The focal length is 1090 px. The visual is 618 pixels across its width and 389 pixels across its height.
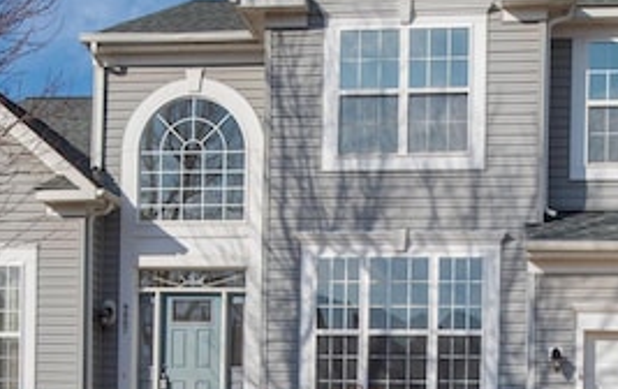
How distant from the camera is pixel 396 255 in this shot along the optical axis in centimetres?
1342

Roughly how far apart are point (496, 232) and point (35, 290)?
6.38m

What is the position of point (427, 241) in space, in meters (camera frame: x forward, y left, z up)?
(13.34, -1.45, -0.58)

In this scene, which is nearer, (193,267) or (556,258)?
(556,258)

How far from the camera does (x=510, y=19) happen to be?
1318cm

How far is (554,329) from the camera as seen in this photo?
1297cm

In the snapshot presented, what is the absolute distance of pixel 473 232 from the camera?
13225mm

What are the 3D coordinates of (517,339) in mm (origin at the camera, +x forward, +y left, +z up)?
(13086, -2505, -1735)

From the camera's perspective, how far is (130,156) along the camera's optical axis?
1560cm

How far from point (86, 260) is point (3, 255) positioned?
1192 millimetres

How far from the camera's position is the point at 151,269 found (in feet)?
51.0

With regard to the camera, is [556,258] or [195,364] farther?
[195,364]

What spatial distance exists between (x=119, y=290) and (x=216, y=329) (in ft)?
4.83

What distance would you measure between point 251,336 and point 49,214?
130 inches

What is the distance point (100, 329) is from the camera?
1549 cm

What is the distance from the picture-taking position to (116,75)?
15.7 m

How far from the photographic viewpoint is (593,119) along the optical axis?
45.4ft

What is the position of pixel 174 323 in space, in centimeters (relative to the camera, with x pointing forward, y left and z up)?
(1556, 188, -180)

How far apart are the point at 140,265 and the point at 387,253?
393 cm

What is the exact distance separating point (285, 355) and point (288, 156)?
8.10 ft

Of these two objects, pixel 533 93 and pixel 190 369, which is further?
pixel 190 369
